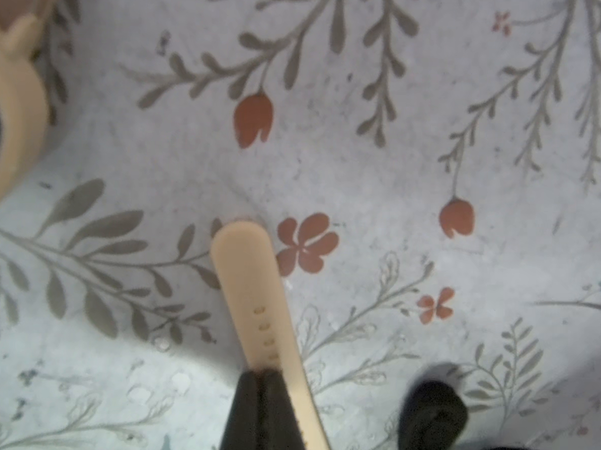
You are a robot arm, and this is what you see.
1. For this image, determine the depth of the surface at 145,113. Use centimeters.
The depth is 6.0 centimeters.
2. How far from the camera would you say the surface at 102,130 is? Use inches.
Maybe 2.3 inches.
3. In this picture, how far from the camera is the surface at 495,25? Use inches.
Looks like 2.7 inches.
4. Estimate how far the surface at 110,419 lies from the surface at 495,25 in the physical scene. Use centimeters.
It comes to 13.0 centimeters.
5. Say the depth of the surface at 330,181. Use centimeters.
Roughly 7.5 centimeters.
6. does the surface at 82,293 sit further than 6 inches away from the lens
Nope
